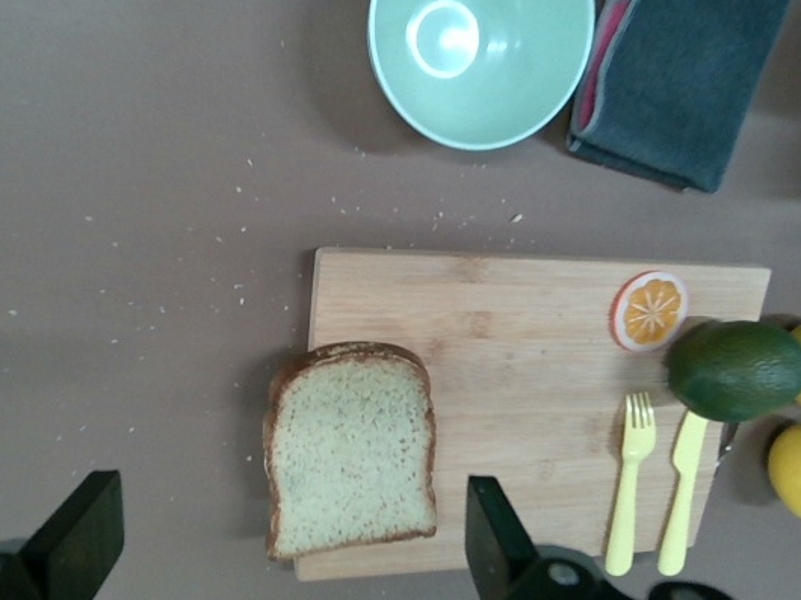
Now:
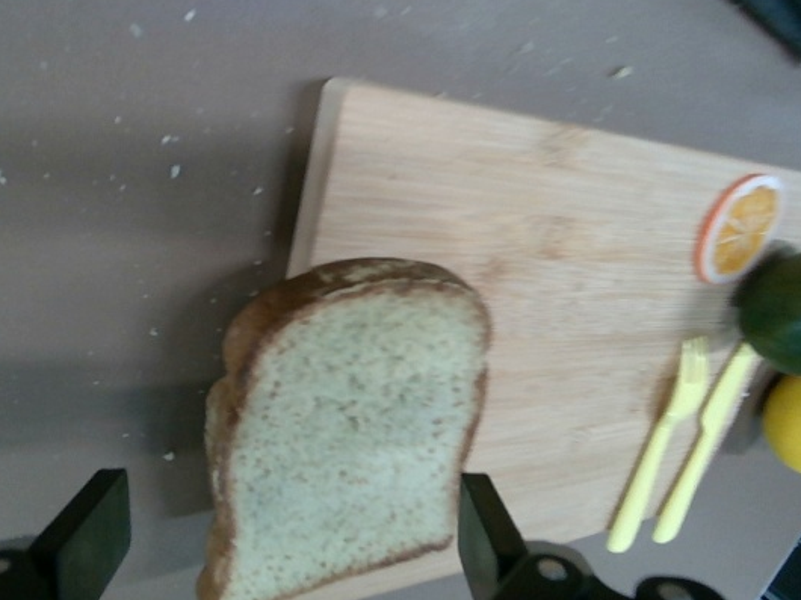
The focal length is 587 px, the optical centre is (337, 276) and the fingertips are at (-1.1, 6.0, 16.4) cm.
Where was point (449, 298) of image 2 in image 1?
[393, 364]
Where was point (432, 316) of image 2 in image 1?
[384, 374]
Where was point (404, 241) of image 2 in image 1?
[370, 331]
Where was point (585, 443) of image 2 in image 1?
[553, 473]
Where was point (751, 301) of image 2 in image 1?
[674, 364]
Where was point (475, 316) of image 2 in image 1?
[414, 374]
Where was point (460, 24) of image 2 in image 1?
[394, 209]
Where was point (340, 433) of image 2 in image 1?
[337, 443]
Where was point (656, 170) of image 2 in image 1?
[552, 276]
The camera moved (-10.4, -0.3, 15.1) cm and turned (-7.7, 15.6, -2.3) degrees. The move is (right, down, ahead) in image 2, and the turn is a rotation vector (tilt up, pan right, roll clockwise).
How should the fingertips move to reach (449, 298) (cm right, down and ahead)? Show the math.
Match in image 1: (393, 364)
Lens distortion: small
Corrected for the turn = (393, 364) rotated by (7.7, -15.6, 2.3) degrees = (230, 284)
Shift in x = 230 − 449 = -219 px
Pixels from centre = 230 − 337 = -107 px
Depth = (focal length × move right − pixels from centre × move ahead) / shift = (587 × (-10.4) − (-107) × 15.1) / (-219) = (-6104.8 − (-1615.7)) / (-219) = -4489.1 / (-219) = 20.5 cm
Right of the camera = (x − centre x) × depth / focal length = (449 − 337) × 20.5 / 587 = 3.9 cm
Down from the camera = (y − centre y) × depth / focal length = (298 − 276) × 20.5 / 587 = 0.8 cm
From the fingertips = (right, down, depth) − fingertips = (3.9, 0.8, 20.5) − (-1.1, 6.0, 16.4) = (5.0, -5.2, 4.1) cm
If I closed now, would that point be between the fingertips? no
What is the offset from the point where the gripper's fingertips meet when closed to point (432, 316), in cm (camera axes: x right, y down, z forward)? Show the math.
Match in image 1: (384, 374)
Lens distortion: small
Corrected for the turn = (384, 374) rotated by (7.7, -15.6, 2.3) degrees = (220, 293)
Shift in x = 220 − 432 = -212 px
Pixels from centre = 220 − 337 = -117 px
Depth = (focal length × move right − pixels from centre × move ahead) / shift = (587 × (-10.4) − (-117) × 15.1) / (-212) = (-6104.8 − (-1766.7)) / (-212) = -4338.1 / (-212) = 20.5 cm
Right of the camera = (x − centre x) × depth / focal length = (432 − 337) × 20.5 / 587 = 3.3 cm
Down from the camera = (y − centre y) × depth / focal length = (316 − 276) × 20.5 / 587 = 1.4 cm
From the fingertips = (right, down, depth) − fingertips = (3.3, 1.4, 20.5) − (-1.1, 6.0, 16.4) = (4.4, -4.6, 4.1) cm
If I closed now, would that point be between the fingertips? no
